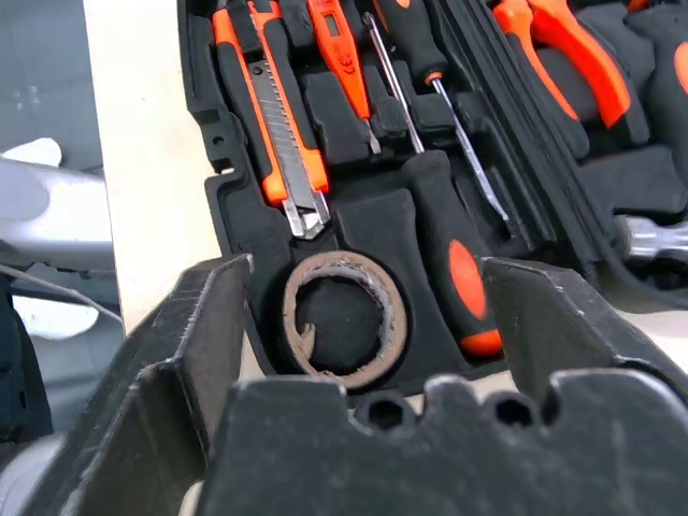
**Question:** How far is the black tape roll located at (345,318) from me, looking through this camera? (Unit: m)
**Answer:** roughly 0.174 meters

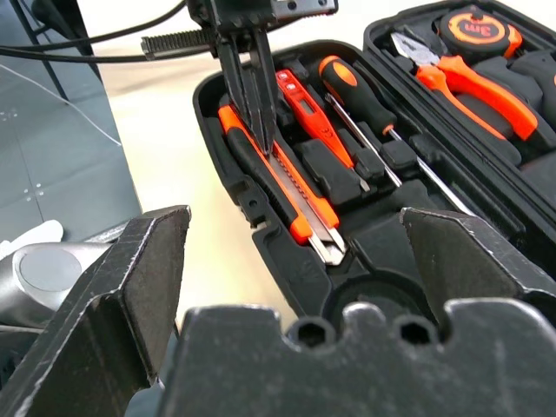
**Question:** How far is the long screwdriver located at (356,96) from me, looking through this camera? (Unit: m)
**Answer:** roughly 0.255 meters

